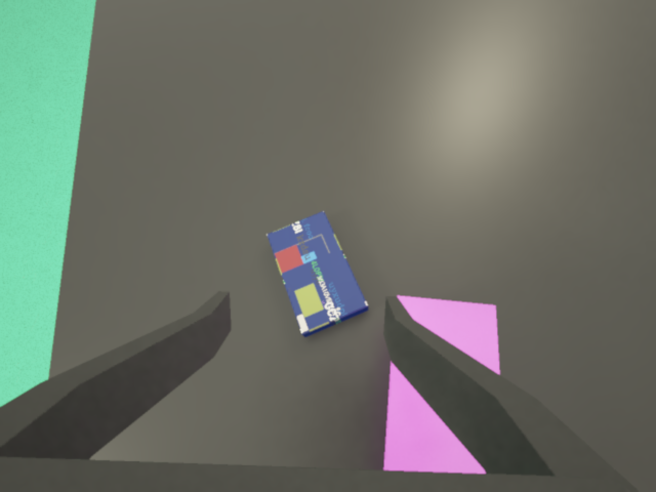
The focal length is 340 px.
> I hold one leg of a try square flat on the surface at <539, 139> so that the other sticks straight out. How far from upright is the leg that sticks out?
About 0 deg
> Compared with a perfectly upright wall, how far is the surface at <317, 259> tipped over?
About 90 deg
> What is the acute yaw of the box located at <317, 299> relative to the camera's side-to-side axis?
About 68 deg
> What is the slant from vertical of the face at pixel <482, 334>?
About 90 deg
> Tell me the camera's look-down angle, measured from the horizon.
About 63 deg
